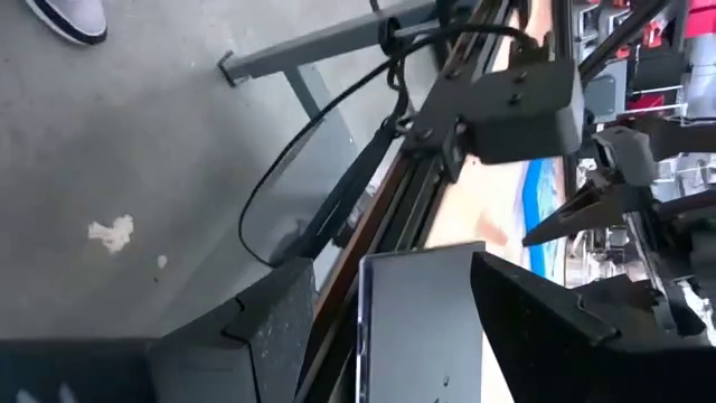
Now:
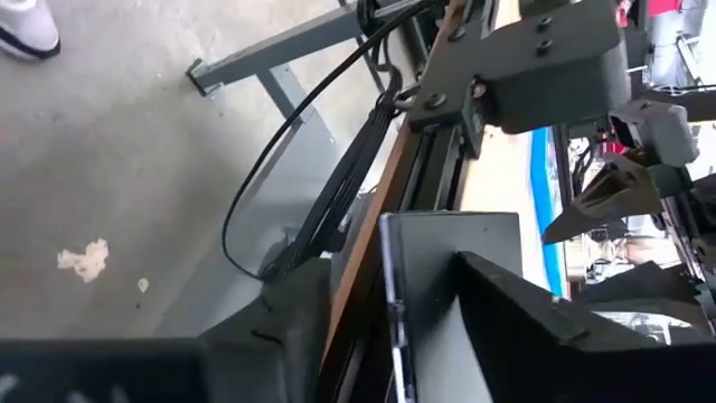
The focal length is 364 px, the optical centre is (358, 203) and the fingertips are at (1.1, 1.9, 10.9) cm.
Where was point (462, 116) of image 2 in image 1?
[442, 150]
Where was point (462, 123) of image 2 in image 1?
[442, 155]
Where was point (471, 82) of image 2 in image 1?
[455, 120]
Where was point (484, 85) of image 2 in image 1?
[465, 124]
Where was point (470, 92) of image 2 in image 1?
[453, 129]
